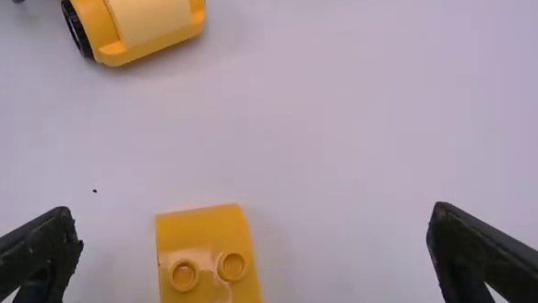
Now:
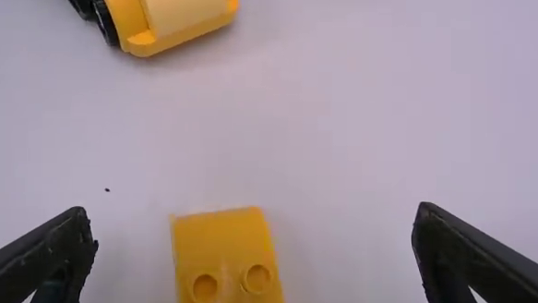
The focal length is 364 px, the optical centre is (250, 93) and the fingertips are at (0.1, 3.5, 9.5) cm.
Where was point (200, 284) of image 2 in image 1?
[179, 271]
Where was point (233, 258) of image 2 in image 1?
[211, 248]
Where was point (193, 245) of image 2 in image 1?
[173, 237]
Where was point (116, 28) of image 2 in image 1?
[89, 39]
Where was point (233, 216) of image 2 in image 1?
[211, 211]
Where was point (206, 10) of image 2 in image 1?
[172, 22]
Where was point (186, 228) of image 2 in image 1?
[168, 224]
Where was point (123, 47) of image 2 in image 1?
[96, 58]
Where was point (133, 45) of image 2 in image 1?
[105, 55]
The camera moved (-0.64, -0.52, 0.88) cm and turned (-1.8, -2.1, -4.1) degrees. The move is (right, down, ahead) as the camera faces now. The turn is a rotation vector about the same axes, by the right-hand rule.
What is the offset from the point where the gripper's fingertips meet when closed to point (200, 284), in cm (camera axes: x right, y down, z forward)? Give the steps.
Same point in image 1: (179, 271)
Lens distortion: small
Without the rotation = (179, 271) rotated by (1.8, 2.1, 4.1) degrees = (182, 251)
Shift in y = 251 − 284 = -33 px
Pixels from centre = 251 − 93 = 158 px
Depth = (focal length × move down − pixels from centre × move ahead) / shift = (364 × (-0.52) − 158 × 0.88) / (-33) = (-189.28 − 139.04) / (-33) = -328.32 / (-33) = 9.9 cm
Right of the camera = (x − centre x) × depth / focal length = (200 − 250) × 9.9 / 364 = -1.4 cm
Down from the camera = (y − centre y) × depth / focal length = (284 − 93) × 9.9 / 364 = 5.2 cm
From the fingertips = (right, down, depth) − fingertips = (-1.4, 5.2, 9.9) − (0.1, 3.5, 9.5) = (-1.5, 1.7, 0.4) cm
Between the fingers? maybe
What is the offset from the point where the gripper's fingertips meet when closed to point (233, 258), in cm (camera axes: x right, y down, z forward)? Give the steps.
Same point in image 1: (211, 248)
Lens distortion: small
Without the rotation = (211, 248) rotated by (1.8, 2.1, 4.1) degrees = (214, 231)
Shift in y = 231 − 258 = -27 px
Pixels from centre = 231 − 93 = 138 px
Depth = (focal length × move down − pixels from centre × move ahead) / shift = (364 × (-0.52) − 138 × 0.88) / (-27) = (-189.28 − 121.44) / (-27) = -310.72 / (-27) = 11.5 cm
Right of the camera = (x − centre x) × depth / focal length = (233 − 250) × 11.5 / 364 = -0.5 cm
Down from the camera = (y − centre y) × depth / focal length = (258 − 93) × 11.5 / 364 = 5.2 cm
From the fingertips = (right, down, depth) − fingertips = (-0.5, 5.2, 11.5) − (0.1, 3.5, 9.5) = (-0.6, 1.7, 2.0) cm
Between the fingers? no
